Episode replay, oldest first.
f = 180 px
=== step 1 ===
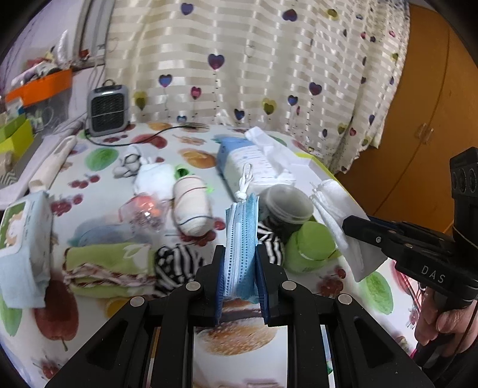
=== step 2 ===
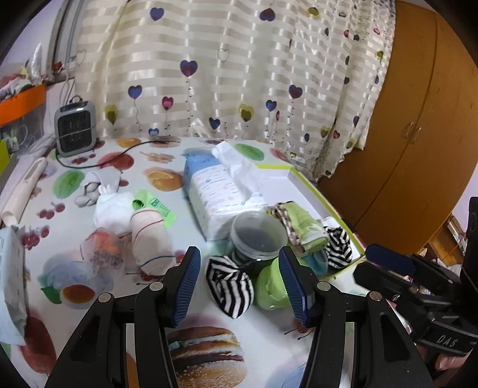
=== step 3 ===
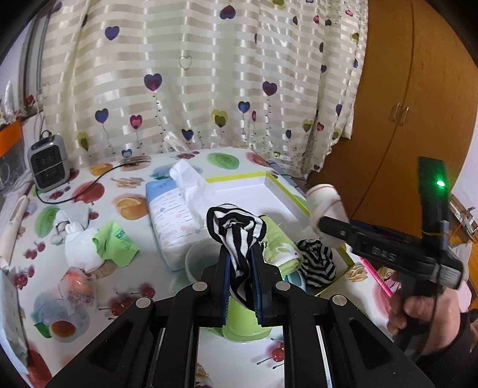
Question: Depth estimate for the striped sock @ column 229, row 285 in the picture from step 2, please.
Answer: The camera is 19.0 centimeters from the striped sock @ column 229, row 285 in the picture from step 2.

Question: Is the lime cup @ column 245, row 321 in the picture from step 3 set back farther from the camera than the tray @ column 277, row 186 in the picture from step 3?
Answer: No

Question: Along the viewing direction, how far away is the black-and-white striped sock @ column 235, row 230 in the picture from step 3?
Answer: Roughly 11.3 centimeters.

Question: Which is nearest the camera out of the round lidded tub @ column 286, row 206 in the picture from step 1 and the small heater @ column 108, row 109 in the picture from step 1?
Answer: That's the round lidded tub.

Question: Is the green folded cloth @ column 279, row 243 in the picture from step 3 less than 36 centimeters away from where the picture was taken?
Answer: Yes

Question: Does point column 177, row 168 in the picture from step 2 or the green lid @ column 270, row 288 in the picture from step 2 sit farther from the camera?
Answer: Point column 177, row 168 in the picture from step 2 lies farther out.

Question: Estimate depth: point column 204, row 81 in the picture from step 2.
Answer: Roughly 52.9 centimeters from the viewpoint.

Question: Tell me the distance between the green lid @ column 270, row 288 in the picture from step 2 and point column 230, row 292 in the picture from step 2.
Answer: Somewhere around 4.6 centimeters.

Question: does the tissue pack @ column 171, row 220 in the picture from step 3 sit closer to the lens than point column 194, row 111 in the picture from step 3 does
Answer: Yes

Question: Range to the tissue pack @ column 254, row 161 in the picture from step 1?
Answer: I'd say 27.8 centimeters.

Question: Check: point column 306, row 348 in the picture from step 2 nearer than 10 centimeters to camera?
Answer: No

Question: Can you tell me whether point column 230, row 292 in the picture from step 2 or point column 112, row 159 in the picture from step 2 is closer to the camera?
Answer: It's point column 230, row 292 in the picture from step 2.

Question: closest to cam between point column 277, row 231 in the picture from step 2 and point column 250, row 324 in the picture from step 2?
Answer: Point column 250, row 324 in the picture from step 2.

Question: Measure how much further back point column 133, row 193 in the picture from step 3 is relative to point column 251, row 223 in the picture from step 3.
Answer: 21.8 centimeters farther.

